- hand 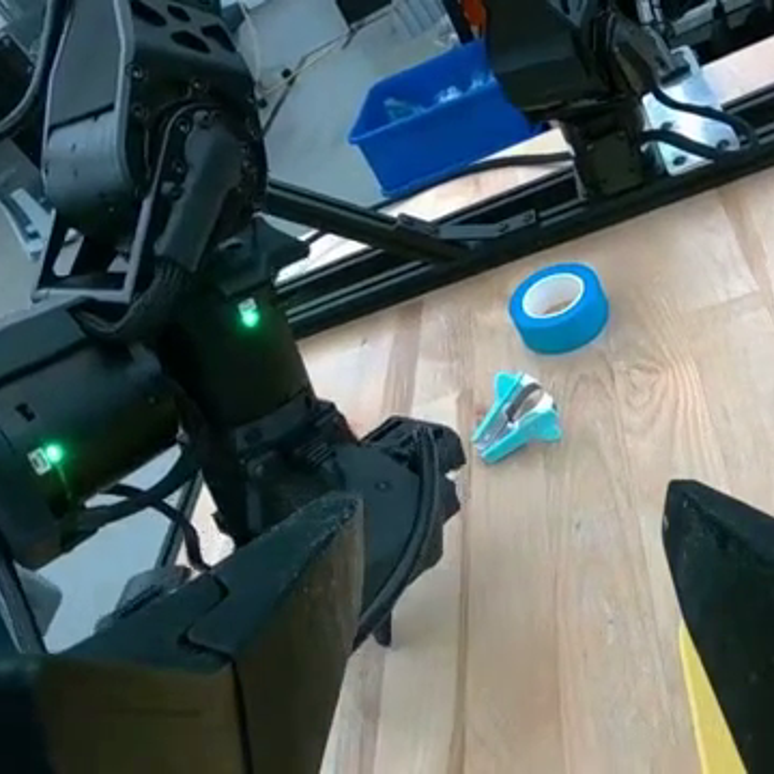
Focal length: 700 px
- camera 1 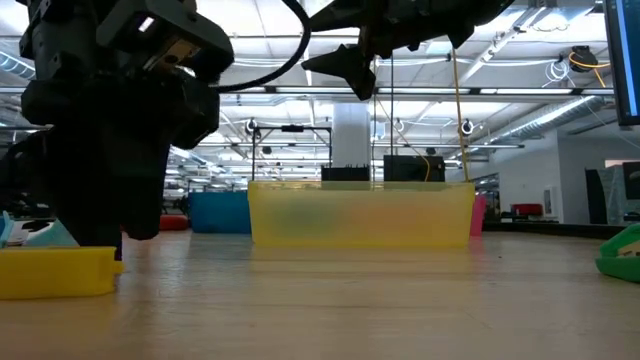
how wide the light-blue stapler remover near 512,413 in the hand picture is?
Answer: 50 millimetres
